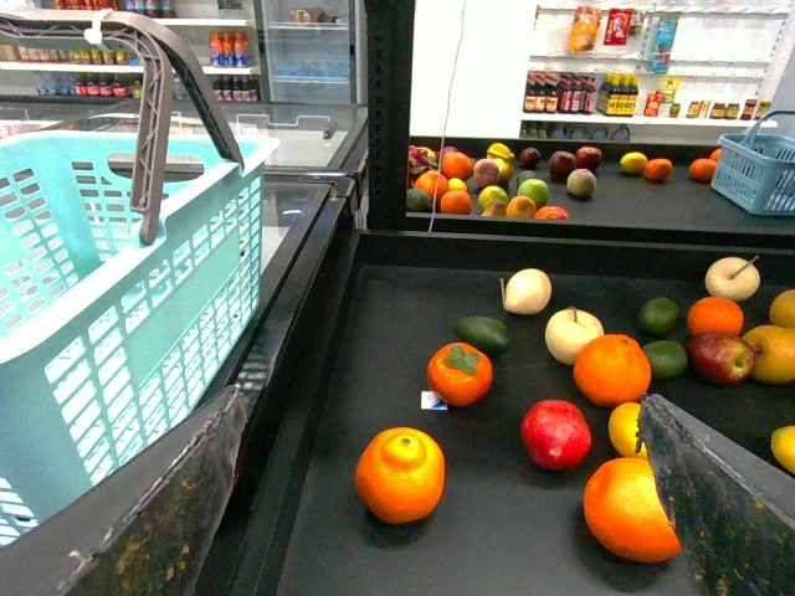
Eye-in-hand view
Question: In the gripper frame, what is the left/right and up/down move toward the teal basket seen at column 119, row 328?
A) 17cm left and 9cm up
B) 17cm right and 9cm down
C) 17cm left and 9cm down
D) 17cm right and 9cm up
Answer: C

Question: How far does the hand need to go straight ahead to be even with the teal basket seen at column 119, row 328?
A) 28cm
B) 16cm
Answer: B

